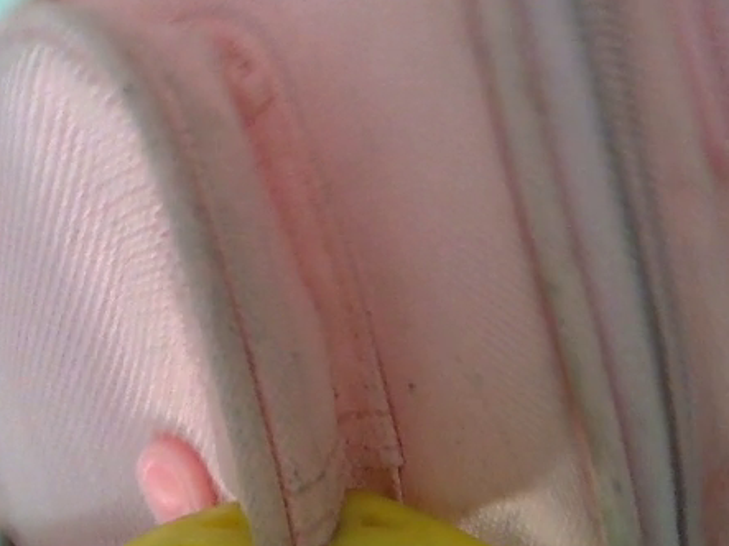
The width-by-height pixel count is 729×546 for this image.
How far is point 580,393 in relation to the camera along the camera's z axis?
0.085m

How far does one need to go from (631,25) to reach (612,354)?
0.127 ft

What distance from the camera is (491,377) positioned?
9.0cm

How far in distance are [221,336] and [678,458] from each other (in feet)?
0.198

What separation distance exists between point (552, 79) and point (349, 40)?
1.11 inches

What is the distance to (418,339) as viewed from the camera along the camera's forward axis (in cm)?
9.3

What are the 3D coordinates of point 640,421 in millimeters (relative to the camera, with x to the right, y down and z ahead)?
(35, 19, 84)

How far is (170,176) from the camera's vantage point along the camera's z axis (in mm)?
75

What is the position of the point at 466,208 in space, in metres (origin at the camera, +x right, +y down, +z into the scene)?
(0.013, -0.009, 0.086)

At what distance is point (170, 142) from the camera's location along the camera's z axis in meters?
0.076

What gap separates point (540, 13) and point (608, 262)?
0.030m

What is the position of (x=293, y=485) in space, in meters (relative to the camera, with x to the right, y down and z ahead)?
(-0.008, 0.025, 0.075)

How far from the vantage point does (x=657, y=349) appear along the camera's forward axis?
82mm

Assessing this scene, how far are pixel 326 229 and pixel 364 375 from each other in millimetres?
22

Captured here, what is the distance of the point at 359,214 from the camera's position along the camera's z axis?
0.307ft

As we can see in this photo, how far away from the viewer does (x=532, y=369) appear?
0.087 metres

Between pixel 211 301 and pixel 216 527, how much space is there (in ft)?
0.089

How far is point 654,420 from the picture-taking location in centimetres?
8.4
